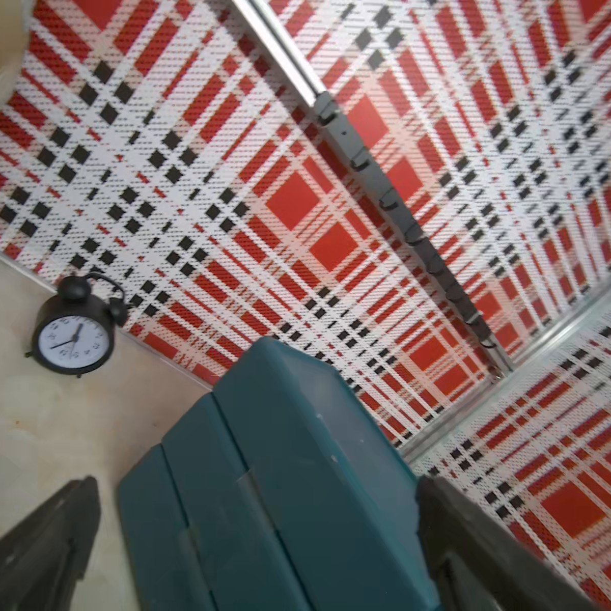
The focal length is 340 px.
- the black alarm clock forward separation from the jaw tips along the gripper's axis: 28 cm
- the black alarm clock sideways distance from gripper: 20 cm left
